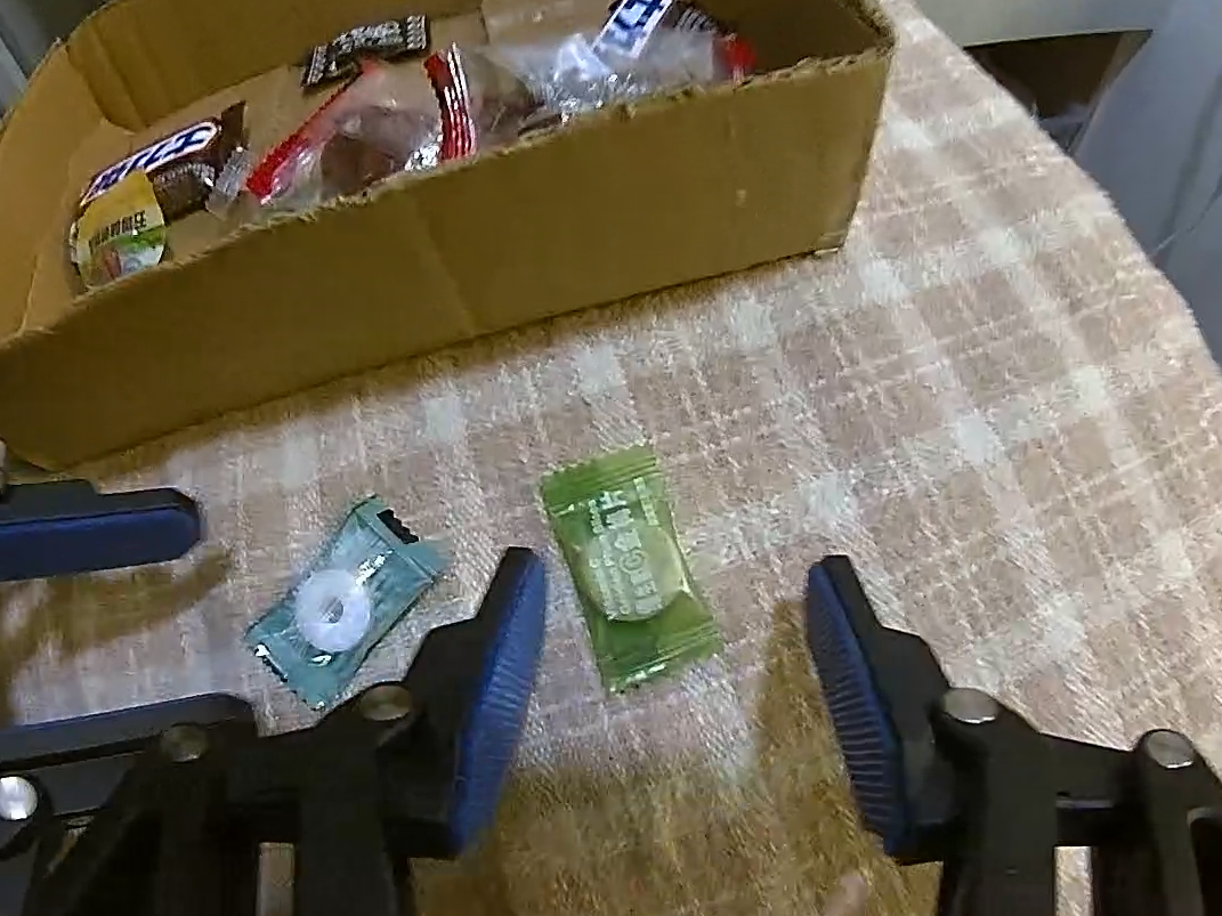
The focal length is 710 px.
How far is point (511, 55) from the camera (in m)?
0.145
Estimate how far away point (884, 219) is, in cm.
18.4
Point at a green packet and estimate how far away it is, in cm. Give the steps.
Pixel: (609, 508)
Opposite edges: (591, 459), (667, 672)
Span in pixels = sqrt((667 - 591)^2 + (672 - 459)^2) = 226 px
Actual span: about 4.7 cm
Depth = focal length * actual span / span in pixels = 710 * 4.7 / 226 = 14.8 cm
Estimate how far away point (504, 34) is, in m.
0.222
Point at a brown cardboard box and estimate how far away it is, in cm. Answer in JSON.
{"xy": [698, 184], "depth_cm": 13.9}
